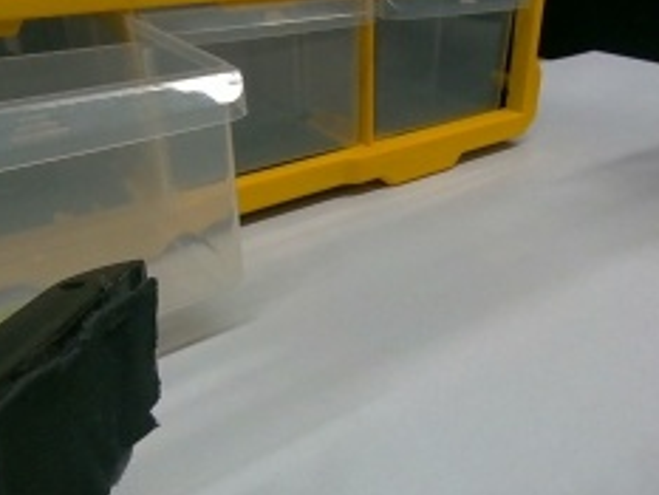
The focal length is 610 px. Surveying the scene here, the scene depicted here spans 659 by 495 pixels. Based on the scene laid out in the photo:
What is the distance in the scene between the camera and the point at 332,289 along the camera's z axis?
264mm

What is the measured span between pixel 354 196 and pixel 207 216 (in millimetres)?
148

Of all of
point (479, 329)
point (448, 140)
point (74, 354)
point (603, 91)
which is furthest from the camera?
point (603, 91)

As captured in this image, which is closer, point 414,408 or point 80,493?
point 80,493

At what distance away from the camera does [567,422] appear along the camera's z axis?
0.630 feet

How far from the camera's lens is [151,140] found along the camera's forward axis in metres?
0.187

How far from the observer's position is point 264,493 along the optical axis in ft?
0.569

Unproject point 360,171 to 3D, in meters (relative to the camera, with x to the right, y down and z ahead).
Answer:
(0.018, -0.042, 0.343)

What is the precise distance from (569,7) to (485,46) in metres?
0.534

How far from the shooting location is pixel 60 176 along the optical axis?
17.8 cm

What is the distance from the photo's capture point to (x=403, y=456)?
18.3 centimetres

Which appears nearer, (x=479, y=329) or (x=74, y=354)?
(x=74, y=354)

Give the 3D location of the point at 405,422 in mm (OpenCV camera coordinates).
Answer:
(25, 57, 195)

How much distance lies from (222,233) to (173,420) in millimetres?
64

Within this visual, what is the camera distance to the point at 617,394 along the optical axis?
20.2 cm

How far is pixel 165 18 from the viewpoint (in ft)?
0.849

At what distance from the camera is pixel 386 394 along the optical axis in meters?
0.207

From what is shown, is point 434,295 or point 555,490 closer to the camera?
point 555,490

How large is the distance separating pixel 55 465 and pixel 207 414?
13.6cm

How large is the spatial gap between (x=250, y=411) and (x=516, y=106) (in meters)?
0.290

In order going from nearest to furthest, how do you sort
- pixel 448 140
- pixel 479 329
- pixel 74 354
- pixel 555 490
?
1. pixel 74 354
2. pixel 555 490
3. pixel 479 329
4. pixel 448 140

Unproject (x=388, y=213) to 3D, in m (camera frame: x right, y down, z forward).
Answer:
(0.032, -0.018, 0.330)

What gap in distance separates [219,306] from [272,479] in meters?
0.093
